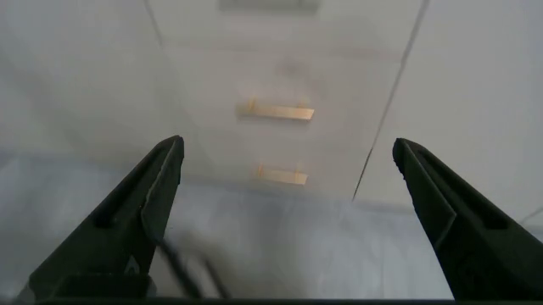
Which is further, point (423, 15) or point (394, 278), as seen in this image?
point (394, 278)

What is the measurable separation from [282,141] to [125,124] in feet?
1.351

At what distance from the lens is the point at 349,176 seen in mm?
712

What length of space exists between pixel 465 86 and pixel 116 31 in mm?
599

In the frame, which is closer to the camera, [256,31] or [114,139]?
[256,31]

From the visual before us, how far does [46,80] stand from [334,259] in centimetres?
83.0

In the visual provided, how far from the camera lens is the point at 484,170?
1.978 ft

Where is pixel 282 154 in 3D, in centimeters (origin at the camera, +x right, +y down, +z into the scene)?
(3.1, 0.9, 69.1)

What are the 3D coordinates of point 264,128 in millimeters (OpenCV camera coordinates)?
(-14, -51, 626)

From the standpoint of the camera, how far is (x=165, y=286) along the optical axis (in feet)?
2.427

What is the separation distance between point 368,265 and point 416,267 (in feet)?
0.397

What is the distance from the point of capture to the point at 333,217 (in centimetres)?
81.2

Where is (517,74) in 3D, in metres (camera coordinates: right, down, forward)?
(0.370, -0.115, 0.414)

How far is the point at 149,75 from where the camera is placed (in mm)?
564

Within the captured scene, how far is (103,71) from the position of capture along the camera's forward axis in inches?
22.77

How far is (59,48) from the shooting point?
0.551 meters

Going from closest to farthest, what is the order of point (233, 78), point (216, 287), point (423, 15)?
point (423, 15) → point (233, 78) → point (216, 287)

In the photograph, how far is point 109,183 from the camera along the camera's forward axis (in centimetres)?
92.2

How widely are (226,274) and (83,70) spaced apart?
594 millimetres

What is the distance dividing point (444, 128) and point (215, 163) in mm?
558

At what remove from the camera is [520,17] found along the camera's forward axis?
1.162ft

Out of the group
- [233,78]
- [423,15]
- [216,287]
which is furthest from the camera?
[216,287]

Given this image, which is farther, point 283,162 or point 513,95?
point 283,162
